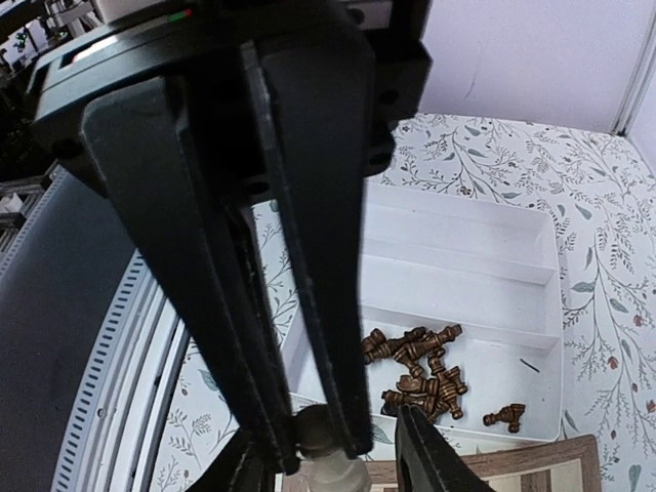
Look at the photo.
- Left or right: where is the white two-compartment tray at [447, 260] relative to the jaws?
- Right.
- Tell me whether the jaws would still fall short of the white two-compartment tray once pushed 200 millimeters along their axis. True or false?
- True.
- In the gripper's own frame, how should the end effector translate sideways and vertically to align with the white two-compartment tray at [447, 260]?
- 130 millimeters to the right and 88 millimeters down.
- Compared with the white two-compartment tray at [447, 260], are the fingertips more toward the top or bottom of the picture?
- Bottom.
